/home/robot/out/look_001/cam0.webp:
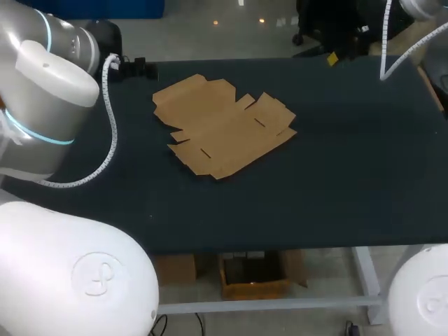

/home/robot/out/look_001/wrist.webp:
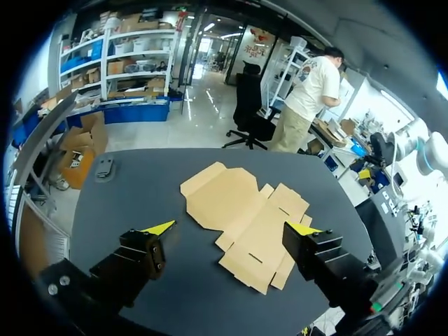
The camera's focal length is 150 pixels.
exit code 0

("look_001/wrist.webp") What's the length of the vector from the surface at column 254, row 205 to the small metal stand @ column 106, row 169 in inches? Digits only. 19.7
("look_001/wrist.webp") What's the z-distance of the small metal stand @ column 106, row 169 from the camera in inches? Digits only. 13.8
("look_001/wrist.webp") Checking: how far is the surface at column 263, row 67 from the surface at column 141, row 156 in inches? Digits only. 124.6
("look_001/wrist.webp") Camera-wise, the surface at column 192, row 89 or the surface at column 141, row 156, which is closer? surface at column 141, row 156
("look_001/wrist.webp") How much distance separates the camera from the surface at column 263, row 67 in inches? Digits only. 98.0
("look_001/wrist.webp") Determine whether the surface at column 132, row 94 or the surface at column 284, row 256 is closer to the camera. surface at column 284, row 256
